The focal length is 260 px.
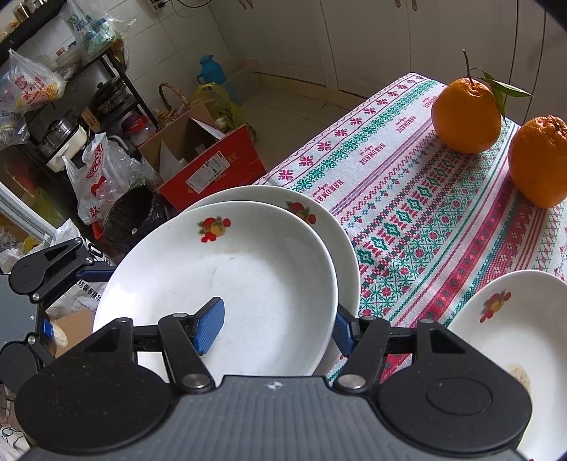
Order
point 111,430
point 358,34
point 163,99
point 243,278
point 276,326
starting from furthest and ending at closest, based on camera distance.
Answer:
point 163,99, point 358,34, point 243,278, point 276,326, point 111,430

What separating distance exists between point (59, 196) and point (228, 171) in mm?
918

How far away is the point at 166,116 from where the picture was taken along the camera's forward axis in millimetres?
1081

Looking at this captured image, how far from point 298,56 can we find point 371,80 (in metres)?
0.425

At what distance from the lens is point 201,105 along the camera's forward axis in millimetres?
869

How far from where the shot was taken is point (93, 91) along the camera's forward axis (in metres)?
1.016

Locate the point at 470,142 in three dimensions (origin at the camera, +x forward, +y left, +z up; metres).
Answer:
(0.192, -0.192, 0.100)

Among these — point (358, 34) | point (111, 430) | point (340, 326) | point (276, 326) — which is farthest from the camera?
point (358, 34)

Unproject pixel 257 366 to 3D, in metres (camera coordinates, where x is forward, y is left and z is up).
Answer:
(0.138, 0.010, -0.069)

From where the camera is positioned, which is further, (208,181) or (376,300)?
(208,181)

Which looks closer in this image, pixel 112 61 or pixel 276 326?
pixel 276 326

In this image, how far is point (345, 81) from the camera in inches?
39.74

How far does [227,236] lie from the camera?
184mm

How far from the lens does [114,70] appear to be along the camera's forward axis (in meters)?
1.020

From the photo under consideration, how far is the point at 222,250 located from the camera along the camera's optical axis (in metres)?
0.186

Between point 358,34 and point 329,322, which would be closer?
point 329,322

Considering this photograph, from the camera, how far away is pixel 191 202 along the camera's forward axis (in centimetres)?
75.4

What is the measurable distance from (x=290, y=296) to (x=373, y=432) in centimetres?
11.2

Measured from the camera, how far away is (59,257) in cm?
18.0

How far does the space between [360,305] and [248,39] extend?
5.254 ft

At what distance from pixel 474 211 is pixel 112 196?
108.0 centimetres

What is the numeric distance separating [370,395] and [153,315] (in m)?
0.159

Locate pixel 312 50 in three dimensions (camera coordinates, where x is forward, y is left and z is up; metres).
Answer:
(0.977, -0.174, 0.899)
